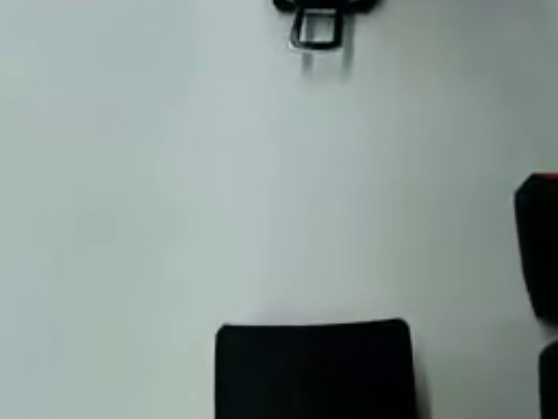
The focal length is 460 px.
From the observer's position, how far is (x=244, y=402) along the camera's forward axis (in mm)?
100

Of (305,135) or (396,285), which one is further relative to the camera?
(305,135)

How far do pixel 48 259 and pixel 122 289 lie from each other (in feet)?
0.125

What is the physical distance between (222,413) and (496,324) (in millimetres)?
88

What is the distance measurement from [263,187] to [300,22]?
0.085m

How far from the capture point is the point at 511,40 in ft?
0.616

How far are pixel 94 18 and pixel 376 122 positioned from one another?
176 millimetres

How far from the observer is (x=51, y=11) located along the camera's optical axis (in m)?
0.251

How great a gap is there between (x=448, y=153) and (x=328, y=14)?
8.7 centimetres

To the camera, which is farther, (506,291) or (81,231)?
(81,231)

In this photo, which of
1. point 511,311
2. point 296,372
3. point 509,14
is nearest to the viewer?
point 296,372

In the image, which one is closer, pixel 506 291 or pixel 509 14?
pixel 506 291

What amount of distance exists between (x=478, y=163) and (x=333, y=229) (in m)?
0.060

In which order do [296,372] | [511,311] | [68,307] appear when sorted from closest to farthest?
[296,372], [511,311], [68,307]

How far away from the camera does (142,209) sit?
16.7cm

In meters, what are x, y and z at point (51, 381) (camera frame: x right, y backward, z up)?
(-0.082, -0.140, -0.057)

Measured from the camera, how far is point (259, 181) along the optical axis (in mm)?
165

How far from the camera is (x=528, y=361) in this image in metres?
0.122

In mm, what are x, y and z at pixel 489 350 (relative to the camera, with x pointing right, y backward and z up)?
(65, -126, -42)

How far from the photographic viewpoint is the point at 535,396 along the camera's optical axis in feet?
0.383

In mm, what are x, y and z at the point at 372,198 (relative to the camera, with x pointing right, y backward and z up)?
(32, -156, 4)

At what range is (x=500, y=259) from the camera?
0.457ft

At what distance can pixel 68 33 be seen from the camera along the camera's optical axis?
23.3cm
